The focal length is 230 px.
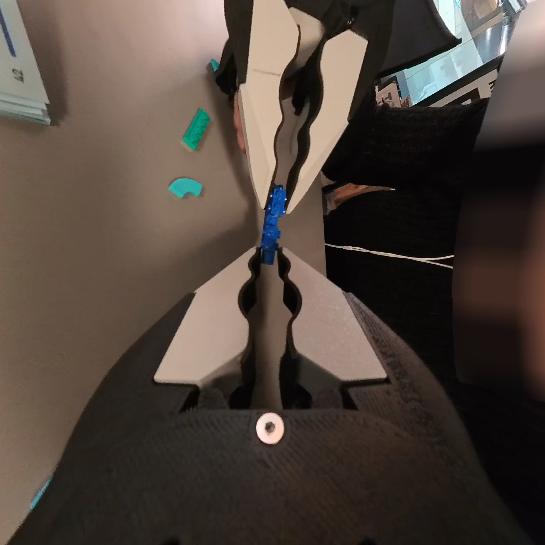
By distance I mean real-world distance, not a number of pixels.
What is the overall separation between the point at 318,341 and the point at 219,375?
0.107 ft

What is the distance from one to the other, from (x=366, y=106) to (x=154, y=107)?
10.51 inches

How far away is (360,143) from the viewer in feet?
1.062

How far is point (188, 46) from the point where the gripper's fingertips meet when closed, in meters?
0.149

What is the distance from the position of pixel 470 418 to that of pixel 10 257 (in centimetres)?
30.5

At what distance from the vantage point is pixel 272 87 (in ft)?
0.400

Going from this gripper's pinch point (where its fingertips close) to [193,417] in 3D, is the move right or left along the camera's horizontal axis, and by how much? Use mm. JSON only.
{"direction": "left", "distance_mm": 18}

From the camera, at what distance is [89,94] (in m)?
0.101

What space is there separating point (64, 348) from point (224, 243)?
0.301 feet

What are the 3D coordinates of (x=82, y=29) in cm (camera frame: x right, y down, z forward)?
(-8.6, -11.0, 10.4)

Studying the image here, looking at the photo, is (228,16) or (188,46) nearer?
(228,16)

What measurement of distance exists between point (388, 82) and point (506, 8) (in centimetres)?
165.9

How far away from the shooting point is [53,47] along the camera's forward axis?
0.094 m

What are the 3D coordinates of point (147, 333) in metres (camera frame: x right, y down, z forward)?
(-0.042, 0.020, 0.077)

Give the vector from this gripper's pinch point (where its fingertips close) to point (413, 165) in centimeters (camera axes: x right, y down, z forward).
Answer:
(19.1, -12.9, 15.7)

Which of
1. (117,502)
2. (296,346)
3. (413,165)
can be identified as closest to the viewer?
(117,502)

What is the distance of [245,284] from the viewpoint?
0.099 metres

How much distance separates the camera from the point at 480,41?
3.678 meters

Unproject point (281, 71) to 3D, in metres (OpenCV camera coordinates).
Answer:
(0.005, -0.106, 0.121)

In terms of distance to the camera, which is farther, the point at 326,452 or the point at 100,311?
the point at 100,311

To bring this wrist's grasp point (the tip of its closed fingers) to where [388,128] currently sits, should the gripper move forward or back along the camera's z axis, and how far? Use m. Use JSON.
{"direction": "forward", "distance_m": 0.159}

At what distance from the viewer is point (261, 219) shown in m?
0.183

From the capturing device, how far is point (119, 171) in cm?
10.6

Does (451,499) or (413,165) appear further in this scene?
(413,165)

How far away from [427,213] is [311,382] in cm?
26.2

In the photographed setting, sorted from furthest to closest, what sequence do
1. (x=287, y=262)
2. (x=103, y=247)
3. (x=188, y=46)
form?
1. (x=188, y=46)
2. (x=287, y=262)
3. (x=103, y=247)

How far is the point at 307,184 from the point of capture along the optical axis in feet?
0.480
